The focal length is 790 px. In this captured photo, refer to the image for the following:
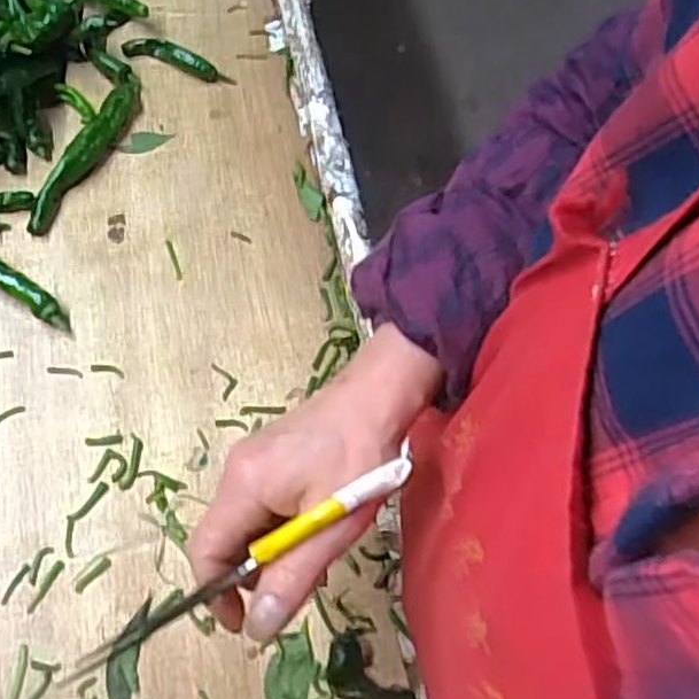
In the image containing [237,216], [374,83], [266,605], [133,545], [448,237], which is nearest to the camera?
[266,605]

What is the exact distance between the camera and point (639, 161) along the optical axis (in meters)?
0.29

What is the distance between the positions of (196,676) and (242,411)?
0.555ft

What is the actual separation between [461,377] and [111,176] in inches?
15.10

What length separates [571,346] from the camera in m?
0.28

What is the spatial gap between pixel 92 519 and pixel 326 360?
0.650ft

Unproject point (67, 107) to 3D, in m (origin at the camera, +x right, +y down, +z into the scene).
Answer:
(-0.246, -0.211, 0.648)

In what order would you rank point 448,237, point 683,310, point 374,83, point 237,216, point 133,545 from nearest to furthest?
point 683,310 < point 448,237 < point 133,545 < point 237,216 < point 374,83

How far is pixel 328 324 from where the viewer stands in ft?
2.00

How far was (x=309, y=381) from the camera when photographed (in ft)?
1.93

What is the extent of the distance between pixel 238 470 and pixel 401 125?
1532 millimetres

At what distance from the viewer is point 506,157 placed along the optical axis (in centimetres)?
41.8

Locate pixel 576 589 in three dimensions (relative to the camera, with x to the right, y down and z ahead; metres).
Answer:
(0.063, 0.067, 0.253)

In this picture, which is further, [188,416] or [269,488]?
[188,416]

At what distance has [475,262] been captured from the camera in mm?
390

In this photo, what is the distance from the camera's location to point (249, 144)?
663 millimetres

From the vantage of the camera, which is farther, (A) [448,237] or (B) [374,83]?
(B) [374,83]

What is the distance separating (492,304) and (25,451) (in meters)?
0.34

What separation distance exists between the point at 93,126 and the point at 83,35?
97mm

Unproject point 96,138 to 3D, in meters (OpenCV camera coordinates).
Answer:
(-0.207, -0.173, 0.614)

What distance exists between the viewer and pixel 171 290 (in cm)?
60.0

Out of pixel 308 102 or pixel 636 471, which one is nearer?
pixel 636 471

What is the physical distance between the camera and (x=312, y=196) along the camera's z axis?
648mm
